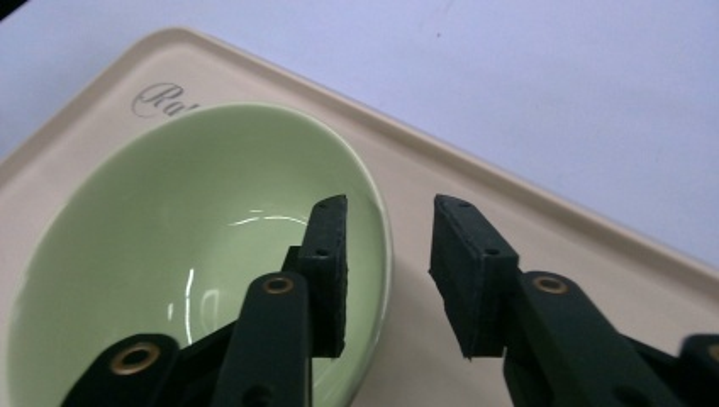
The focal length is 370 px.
Where along the depth axis is the point at column 692, row 234, counting from the camera? 14.2 cm.
Relative to the point at column 251, row 151, how far back does the point at column 60, row 155 sit? 9.3 cm.
is the point at column 477, row 273 nearer to camera compared to the point at column 529, row 99
Answer yes or no. Yes.
please estimate depth for the point at column 696, row 70 17.2 cm.
What's the depth to the point at column 229, row 231? 16.9 cm.
